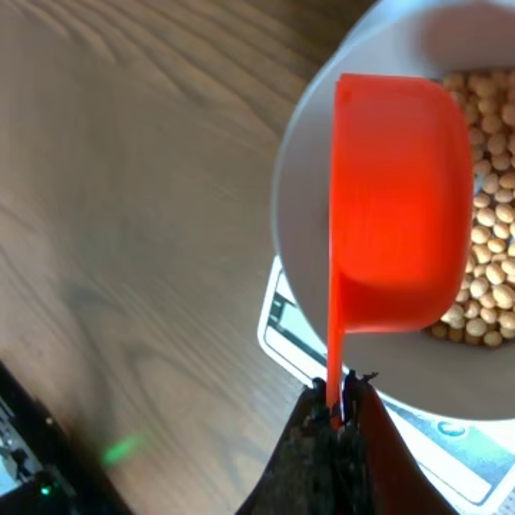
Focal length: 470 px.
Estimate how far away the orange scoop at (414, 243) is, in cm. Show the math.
True size ≈ 2.8 cm
Endpoints: (331, 241), (466, 245)
Size in the image = √((466 − 331)² + (245 − 241)²) = 135 px
Distance from the camera = focal length × true size / size in the image = 470 × 2.8 / 135 = 9.7 cm
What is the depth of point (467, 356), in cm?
16.5
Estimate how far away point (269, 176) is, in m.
0.27
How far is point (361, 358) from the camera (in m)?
0.16
